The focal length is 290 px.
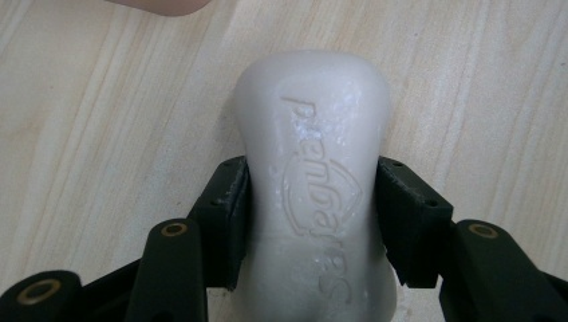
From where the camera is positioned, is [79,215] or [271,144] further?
[79,215]

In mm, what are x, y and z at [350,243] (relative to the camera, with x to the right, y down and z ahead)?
(16, 20, 70)

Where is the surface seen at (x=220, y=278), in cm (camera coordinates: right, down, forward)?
(-1.6, 2.9, 7.1)

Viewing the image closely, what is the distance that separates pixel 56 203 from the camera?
0.11 meters

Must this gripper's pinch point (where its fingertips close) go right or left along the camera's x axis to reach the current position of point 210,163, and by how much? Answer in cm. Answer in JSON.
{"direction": "left", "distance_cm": 3.8}

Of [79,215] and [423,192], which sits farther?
[79,215]

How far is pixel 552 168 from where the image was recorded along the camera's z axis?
0.11 metres

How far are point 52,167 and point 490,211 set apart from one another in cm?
17.2

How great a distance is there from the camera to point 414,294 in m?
0.10

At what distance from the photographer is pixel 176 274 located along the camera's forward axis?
53 millimetres

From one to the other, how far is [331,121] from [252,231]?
3.5 cm

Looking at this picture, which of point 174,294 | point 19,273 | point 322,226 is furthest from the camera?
point 19,273

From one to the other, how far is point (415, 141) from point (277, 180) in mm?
68

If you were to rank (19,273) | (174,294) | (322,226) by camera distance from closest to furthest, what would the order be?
1. (174,294)
2. (322,226)
3. (19,273)

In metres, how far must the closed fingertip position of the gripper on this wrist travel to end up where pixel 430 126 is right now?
0.05

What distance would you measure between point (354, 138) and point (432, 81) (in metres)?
0.06

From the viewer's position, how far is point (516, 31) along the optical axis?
0.12 meters

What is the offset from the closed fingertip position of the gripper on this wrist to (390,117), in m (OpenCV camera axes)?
(0.032, -0.025, 0.001)

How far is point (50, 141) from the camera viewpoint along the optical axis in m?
0.12

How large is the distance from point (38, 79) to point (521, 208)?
19.8 cm

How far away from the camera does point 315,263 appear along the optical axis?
69 millimetres

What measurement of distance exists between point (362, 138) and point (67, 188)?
0.11 metres

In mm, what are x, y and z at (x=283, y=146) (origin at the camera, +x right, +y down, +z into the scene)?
(0, -4, 73)

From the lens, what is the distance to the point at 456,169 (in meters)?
0.11

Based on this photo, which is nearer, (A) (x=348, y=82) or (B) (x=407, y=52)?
(A) (x=348, y=82)

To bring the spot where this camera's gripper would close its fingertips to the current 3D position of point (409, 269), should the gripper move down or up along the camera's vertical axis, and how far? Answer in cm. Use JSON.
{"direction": "down", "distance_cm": 1.9}

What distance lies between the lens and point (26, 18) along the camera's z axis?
0.396 feet
